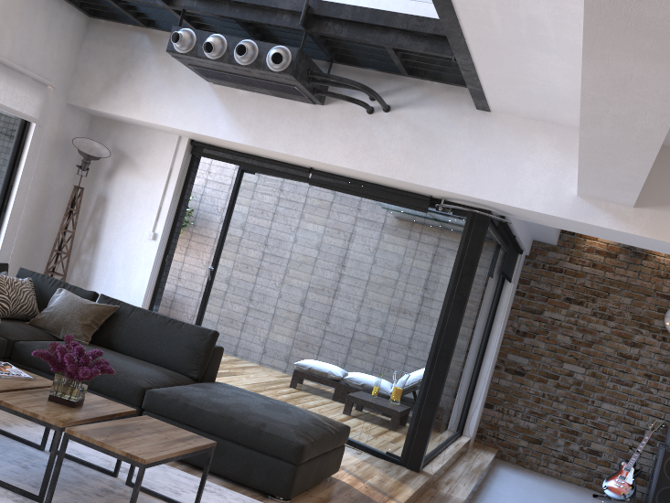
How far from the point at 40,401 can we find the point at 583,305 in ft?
21.7

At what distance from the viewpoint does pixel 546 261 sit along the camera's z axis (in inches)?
356

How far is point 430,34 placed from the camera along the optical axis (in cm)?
518

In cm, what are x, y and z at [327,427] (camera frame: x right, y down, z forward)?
(-5, 107, 494)

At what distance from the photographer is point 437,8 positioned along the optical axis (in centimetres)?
401

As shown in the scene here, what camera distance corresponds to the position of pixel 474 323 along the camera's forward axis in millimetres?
7387

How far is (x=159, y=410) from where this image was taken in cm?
459

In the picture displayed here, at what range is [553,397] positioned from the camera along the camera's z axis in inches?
349

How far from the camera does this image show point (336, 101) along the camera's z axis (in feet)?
19.9

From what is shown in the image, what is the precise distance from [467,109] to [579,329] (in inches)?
156

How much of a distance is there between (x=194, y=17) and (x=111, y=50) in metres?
0.98

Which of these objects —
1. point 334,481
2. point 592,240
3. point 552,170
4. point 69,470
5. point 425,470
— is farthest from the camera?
point 592,240

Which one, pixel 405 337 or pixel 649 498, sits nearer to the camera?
pixel 405 337

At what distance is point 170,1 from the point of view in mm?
5779

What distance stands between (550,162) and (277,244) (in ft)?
8.65

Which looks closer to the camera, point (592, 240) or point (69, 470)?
point (69, 470)

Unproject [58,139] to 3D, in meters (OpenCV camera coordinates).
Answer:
(-2.34, -0.94, 6.76)

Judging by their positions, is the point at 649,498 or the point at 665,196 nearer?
the point at 665,196

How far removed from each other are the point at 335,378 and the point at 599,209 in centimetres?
251

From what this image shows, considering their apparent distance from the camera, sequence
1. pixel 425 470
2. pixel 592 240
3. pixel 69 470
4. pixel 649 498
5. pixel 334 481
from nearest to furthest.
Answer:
pixel 69 470 → pixel 334 481 → pixel 425 470 → pixel 649 498 → pixel 592 240

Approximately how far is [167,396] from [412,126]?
8.64 ft

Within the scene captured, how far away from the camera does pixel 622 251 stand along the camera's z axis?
8822mm

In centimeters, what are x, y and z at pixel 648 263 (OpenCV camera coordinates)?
(333, 13, 874)
